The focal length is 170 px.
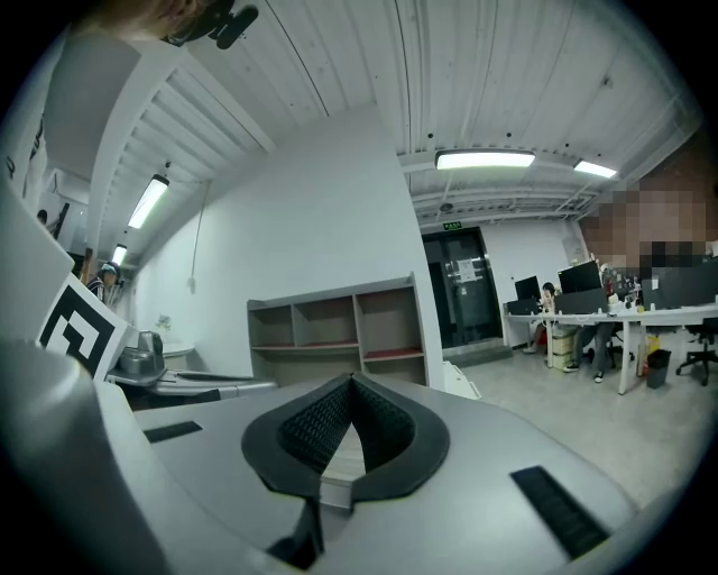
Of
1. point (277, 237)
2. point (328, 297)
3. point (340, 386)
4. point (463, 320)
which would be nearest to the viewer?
point (340, 386)

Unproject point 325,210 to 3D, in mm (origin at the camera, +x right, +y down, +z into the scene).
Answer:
(-180, -437, 906)

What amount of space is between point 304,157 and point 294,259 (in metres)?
0.790

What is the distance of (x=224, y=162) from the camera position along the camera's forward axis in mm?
1232

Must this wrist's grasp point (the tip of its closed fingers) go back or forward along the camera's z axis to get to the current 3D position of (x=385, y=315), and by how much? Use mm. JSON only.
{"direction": "forward", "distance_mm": 662}

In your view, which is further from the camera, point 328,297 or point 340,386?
point 328,297

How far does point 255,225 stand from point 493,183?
10.059ft

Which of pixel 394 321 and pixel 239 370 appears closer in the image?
pixel 394 321

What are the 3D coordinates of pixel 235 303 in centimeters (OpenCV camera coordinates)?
(-81.0, 10.9, 97.4)

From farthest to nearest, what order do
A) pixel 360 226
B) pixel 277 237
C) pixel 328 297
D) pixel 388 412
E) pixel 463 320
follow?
pixel 463 320 > pixel 277 237 > pixel 360 226 > pixel 328 297 > pixel 388 412

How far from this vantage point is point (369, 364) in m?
0.751

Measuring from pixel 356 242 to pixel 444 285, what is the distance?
2.757 metres

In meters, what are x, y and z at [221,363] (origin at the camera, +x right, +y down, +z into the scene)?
(-0.966, 0.541, 0.951)

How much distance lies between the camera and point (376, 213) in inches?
33.16

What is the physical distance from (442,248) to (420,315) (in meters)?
2.999

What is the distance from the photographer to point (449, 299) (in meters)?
2.970

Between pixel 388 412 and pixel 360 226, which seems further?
pixel 360 226

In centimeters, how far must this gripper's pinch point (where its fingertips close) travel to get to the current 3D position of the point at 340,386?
1.4

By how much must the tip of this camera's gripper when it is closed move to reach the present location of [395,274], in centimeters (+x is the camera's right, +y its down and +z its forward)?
(18.6, -11.3, 67.7)

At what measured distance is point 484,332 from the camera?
8.913ft

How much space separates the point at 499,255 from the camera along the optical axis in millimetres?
2692

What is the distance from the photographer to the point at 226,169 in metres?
1.293

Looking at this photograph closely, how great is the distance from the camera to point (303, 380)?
2.702ft

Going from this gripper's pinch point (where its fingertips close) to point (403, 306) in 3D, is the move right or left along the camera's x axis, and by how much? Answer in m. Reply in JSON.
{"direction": "right", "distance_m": 0.217}

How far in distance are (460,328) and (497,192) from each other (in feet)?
7.933

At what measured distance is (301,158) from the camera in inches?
40.20

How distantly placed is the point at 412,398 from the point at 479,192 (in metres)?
2.976
